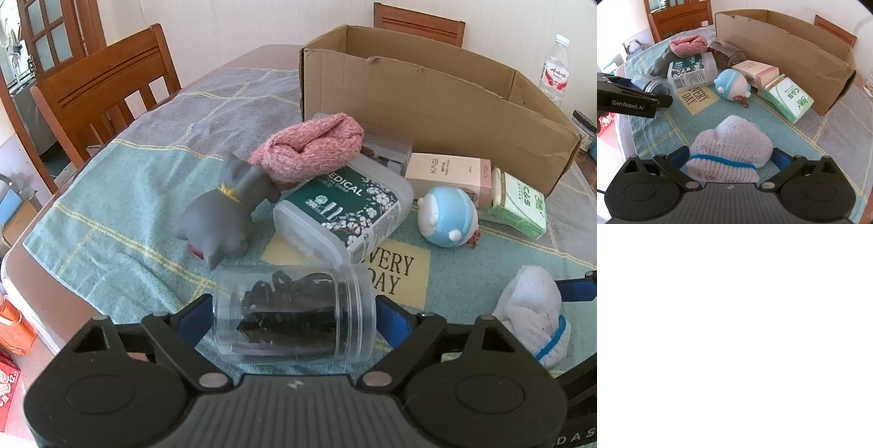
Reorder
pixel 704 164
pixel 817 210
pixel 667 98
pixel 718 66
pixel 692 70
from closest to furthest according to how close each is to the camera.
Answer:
1. pixel 817 210
2. pixel 704 164
3. pixel 667 98
4. pixel 692 70
5. pixel 718 66

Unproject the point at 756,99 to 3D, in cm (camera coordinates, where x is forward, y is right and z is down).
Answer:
(20.3, 4.1, -3.0)

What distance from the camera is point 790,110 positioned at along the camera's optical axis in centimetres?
15.2

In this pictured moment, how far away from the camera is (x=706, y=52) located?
221 mm

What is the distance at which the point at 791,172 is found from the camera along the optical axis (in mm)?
66

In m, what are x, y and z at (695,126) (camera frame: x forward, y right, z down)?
(0.175, -0.050, 0.011)

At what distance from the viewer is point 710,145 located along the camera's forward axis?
0.114 metres

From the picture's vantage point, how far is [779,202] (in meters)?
0.043

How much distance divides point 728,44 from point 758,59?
71 mm

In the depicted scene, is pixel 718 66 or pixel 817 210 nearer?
pixel 817 210

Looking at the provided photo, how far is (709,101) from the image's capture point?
20.1cm

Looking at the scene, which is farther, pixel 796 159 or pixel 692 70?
pixel 692 70

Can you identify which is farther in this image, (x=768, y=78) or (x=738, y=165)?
(x=768, y=78)

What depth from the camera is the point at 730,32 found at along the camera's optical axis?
8.76 inches

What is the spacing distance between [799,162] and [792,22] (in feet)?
1.287

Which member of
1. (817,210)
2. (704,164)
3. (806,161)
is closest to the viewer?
(817,210)

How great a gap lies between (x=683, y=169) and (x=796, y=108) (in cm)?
15.6

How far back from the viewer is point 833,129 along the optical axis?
167 mm

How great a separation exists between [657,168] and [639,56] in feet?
1.469

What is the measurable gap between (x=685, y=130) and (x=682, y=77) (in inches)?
3.34

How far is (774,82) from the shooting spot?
17.0 cm

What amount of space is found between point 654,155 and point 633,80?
5.08 inches

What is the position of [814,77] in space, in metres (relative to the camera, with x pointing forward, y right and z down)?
(0.154, 0.123, -0.061)
